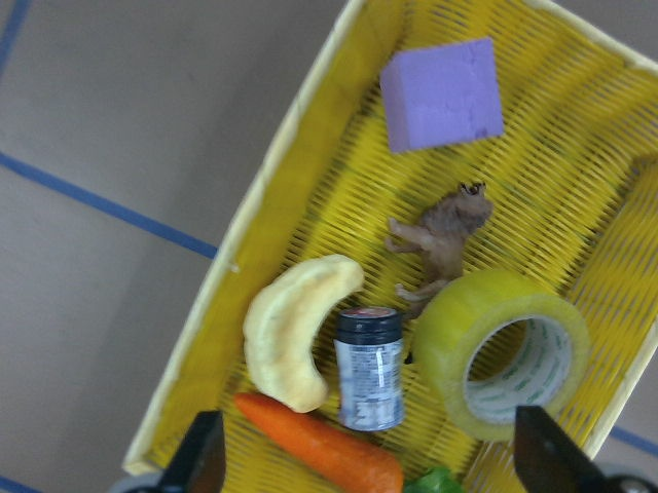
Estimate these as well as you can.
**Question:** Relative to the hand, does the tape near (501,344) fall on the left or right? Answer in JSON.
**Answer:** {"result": "right"}

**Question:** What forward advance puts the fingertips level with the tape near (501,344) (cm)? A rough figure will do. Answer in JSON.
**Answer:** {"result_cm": 22}

